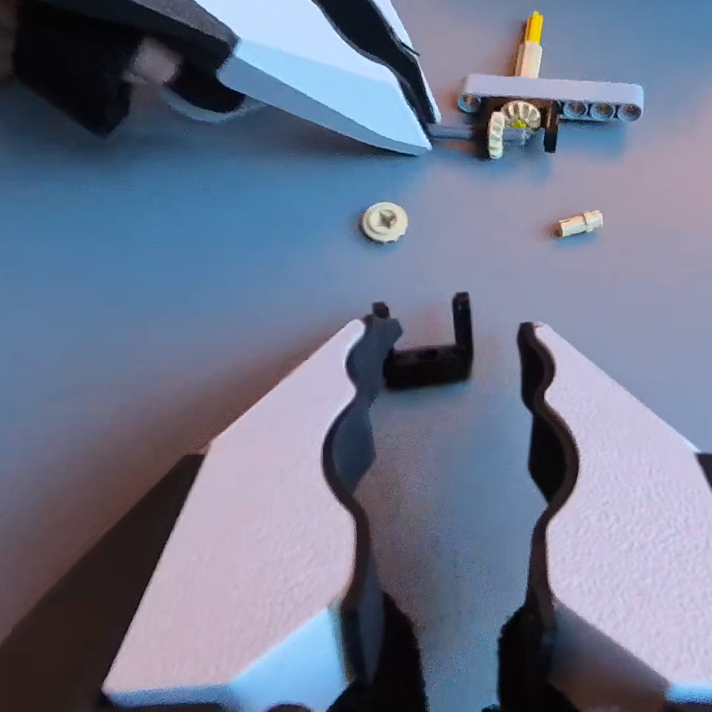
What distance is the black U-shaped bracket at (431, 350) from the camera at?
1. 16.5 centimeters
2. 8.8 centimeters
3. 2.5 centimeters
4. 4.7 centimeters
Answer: 1
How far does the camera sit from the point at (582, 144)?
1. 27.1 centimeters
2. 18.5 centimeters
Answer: 2
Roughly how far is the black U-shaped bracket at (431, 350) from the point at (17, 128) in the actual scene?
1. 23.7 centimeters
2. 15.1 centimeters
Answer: 2
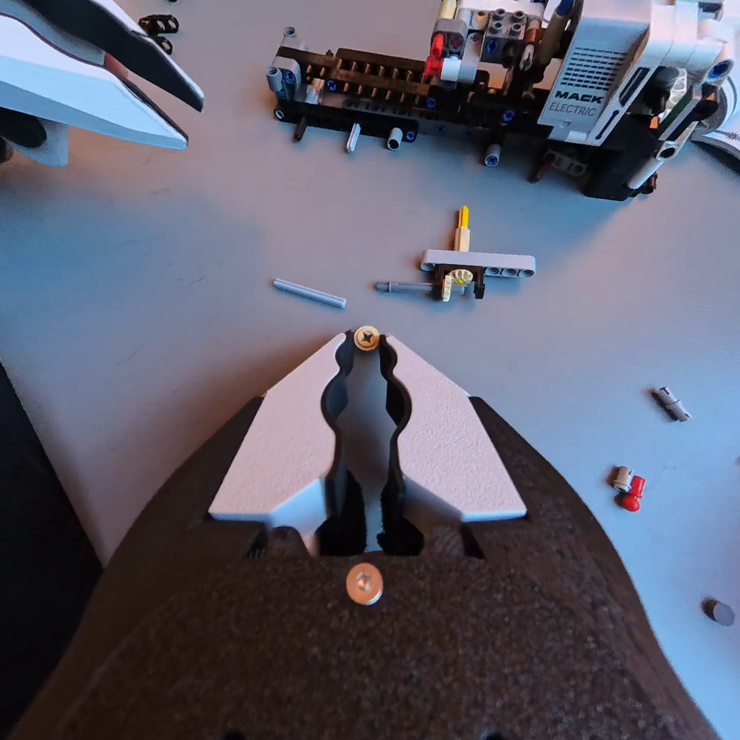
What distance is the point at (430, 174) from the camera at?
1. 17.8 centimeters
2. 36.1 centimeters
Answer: 1
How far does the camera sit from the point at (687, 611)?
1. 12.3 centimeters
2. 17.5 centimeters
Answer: 1
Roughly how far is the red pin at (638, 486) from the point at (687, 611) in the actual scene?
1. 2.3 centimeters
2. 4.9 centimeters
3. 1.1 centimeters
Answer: 2
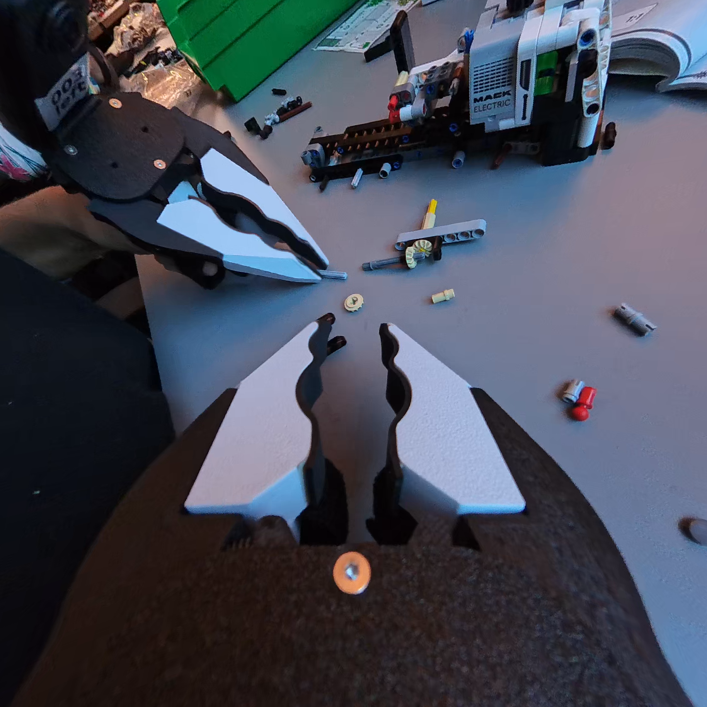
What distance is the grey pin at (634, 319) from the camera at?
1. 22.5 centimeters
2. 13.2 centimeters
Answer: 2
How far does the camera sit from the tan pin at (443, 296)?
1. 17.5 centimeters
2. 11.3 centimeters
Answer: 1
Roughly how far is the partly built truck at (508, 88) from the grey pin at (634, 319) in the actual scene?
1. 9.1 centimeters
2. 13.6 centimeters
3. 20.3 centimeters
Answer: 2
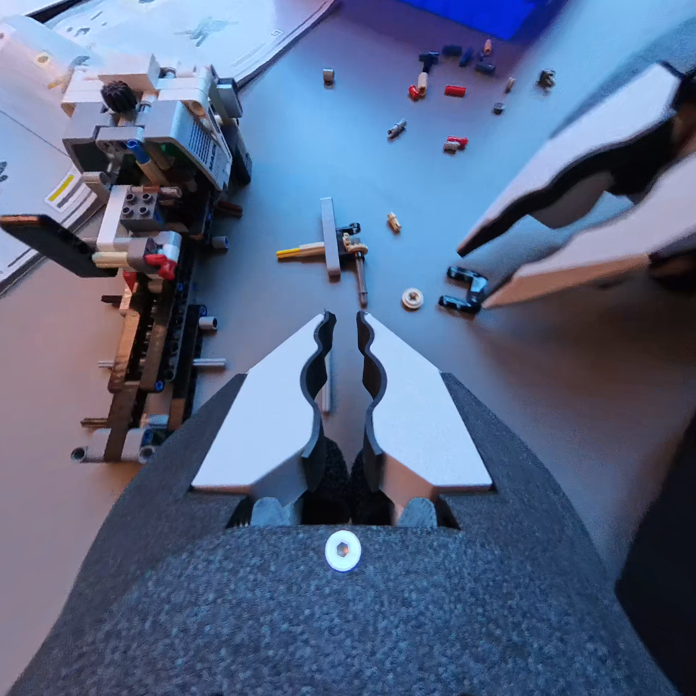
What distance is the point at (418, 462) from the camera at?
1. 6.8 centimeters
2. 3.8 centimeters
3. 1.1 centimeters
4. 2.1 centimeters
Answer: 1
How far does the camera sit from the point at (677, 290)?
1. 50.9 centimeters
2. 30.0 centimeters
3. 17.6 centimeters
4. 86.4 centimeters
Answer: 3
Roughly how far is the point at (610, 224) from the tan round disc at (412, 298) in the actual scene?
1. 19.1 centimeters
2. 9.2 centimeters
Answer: 2
